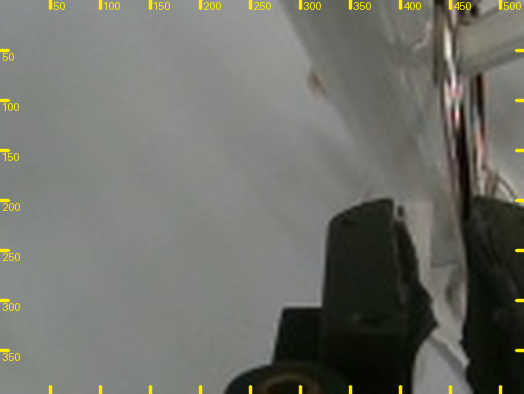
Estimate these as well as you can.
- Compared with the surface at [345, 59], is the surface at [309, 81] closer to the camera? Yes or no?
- No
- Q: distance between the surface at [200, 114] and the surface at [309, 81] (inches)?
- Around 1.7 inches
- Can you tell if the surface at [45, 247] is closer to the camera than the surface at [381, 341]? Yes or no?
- No
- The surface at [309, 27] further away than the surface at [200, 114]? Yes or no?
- No
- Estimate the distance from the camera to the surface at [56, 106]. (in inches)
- Around 12.7 inches
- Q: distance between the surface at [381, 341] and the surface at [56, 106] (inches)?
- Around 10.4 inches
